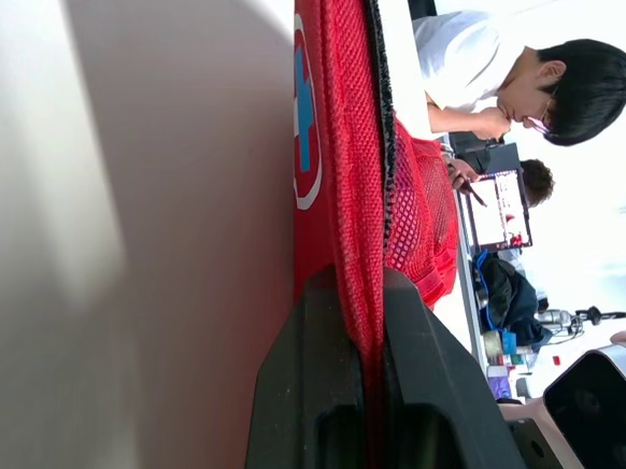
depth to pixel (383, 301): 3 inches
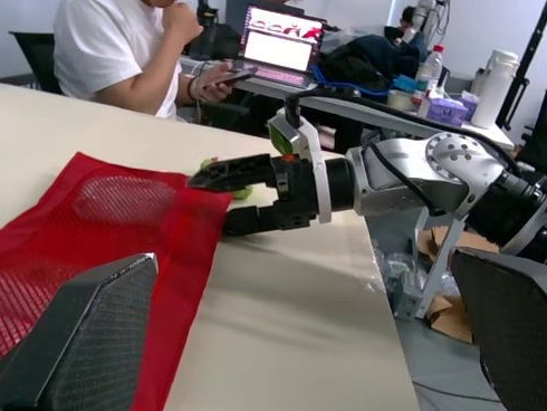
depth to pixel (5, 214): 14 inches
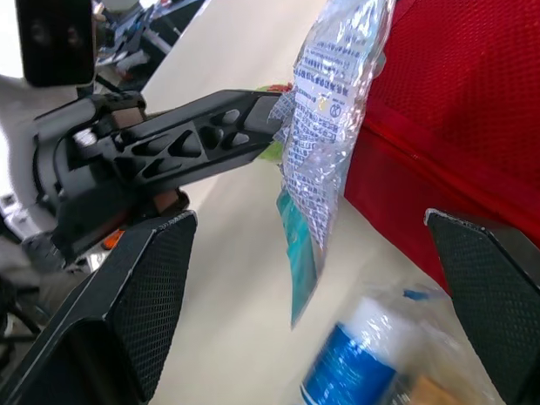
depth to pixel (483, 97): 6 inches
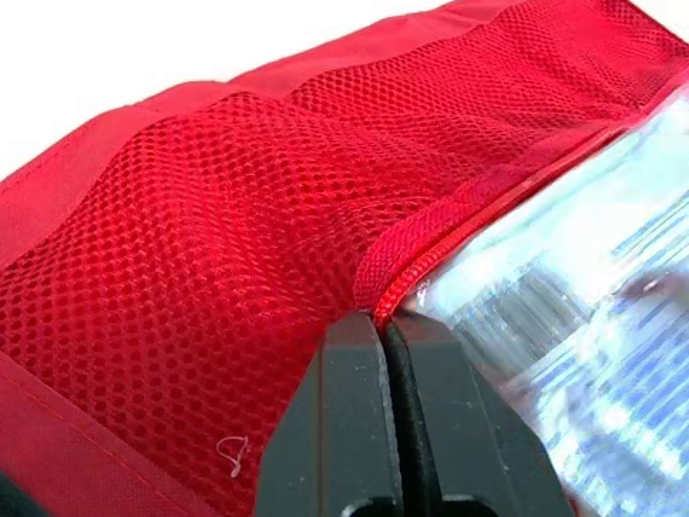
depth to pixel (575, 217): 4 inches
